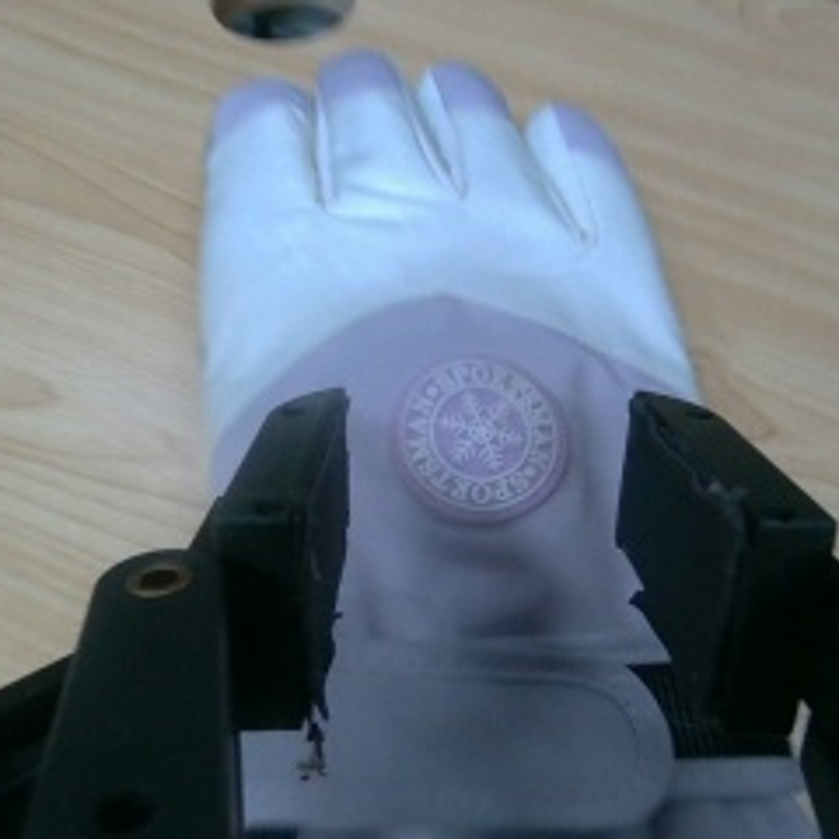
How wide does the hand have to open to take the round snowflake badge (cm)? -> 3
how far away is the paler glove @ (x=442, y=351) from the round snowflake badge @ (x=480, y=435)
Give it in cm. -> 2
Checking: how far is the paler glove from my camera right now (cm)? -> 14
